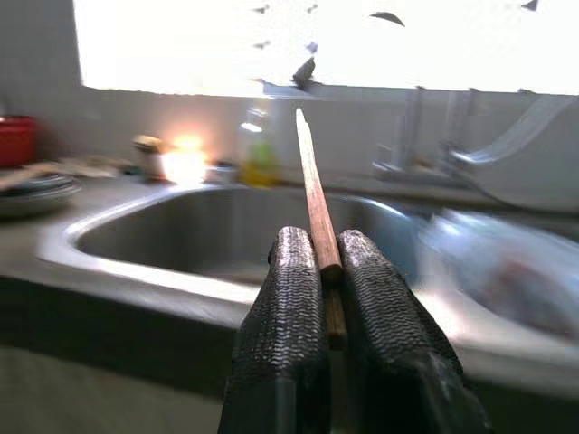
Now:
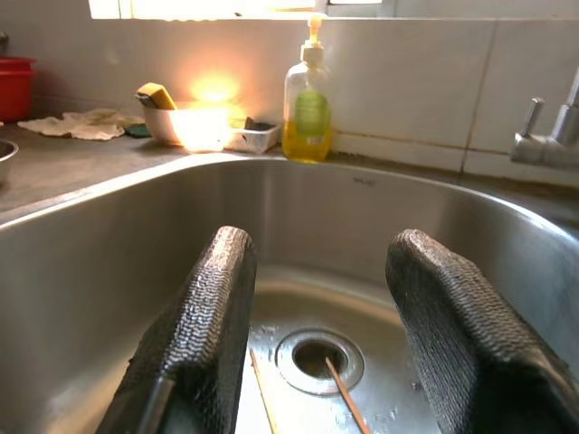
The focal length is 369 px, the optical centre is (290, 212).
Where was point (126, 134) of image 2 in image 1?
[123, 172]
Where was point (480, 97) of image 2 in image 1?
[363, 144]
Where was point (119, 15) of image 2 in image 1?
[109, 87]
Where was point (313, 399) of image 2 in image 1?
hidden
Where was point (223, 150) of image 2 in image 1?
[202, 182]
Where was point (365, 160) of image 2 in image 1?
[298, 185]
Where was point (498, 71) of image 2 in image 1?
[371, 130]
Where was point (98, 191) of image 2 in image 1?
[135, 206]
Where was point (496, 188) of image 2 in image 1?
[375, 197]
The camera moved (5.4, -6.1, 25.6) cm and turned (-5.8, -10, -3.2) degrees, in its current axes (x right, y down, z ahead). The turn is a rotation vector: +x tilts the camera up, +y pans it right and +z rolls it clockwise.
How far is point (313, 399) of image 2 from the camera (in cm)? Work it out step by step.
Same point in image 1: hidden, so can't triangulate
Depth: about 41.0 cm
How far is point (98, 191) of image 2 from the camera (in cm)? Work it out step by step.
Same point in image 1: (135, 206)
Lens distortion: small
Corrected for the turn = (135, 206) rotated by (5.8, 10, 3.2) degrees = (207, 163)
Shift in x = 207 - 98 = 109 px
Pixels from centre = 207 - 290 = -83 px
Depth = (focal length * move right - pixels from centre * move ahead) / shift = (369 * 5.4 - (-83) * 25.6) / 109 = (1992.6 - (-2124.8)) / 109 = 4117.4 / 109 = 37.8 cm
